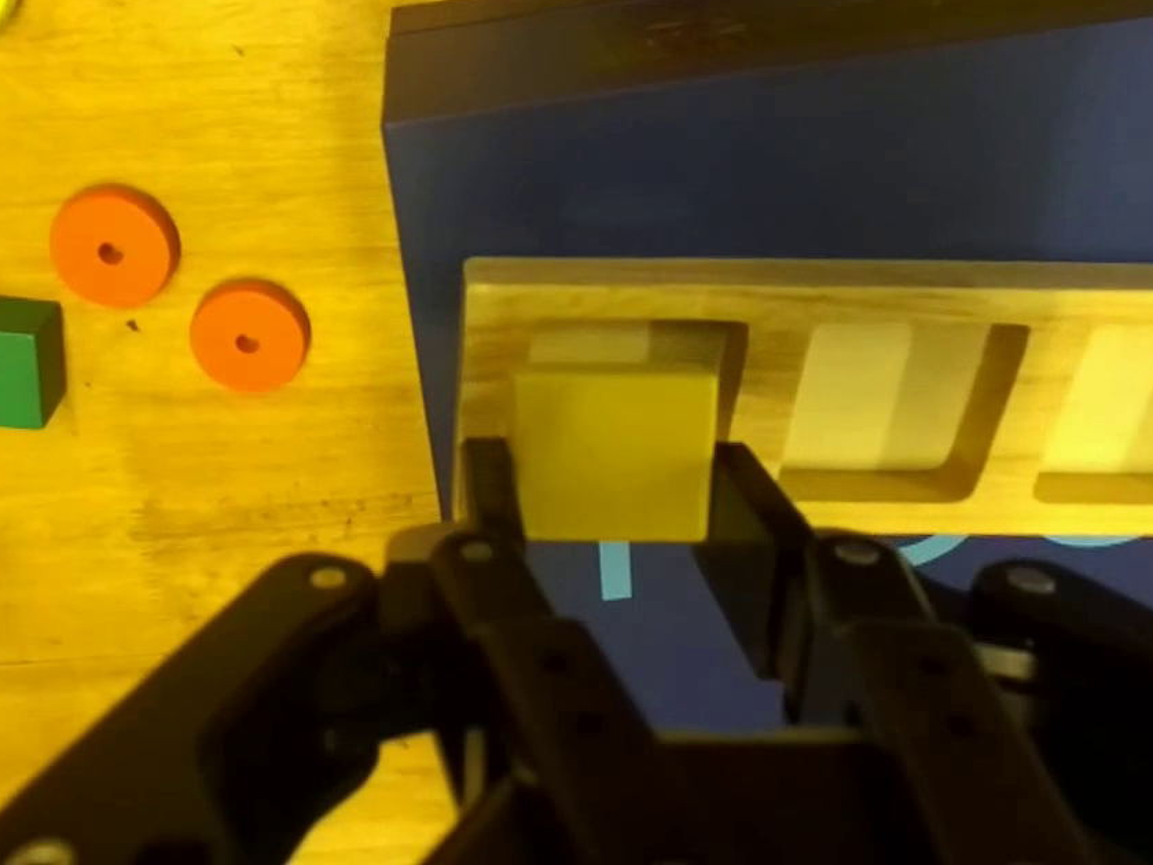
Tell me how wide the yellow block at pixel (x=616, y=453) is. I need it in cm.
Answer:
Around 3.1 centimeters, I'd say.
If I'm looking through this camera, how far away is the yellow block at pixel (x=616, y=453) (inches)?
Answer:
It's roughly 6.2 inches from the lens.
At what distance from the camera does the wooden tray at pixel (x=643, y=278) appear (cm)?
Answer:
The camera is 17.7 centimeters from the wooden tray at pixel (x=643, y=278).
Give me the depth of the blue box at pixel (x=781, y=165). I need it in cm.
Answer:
Somewhere near 17.7 centimeters.
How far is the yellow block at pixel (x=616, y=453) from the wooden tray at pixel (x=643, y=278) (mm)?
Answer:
Just about 36 millimeters.
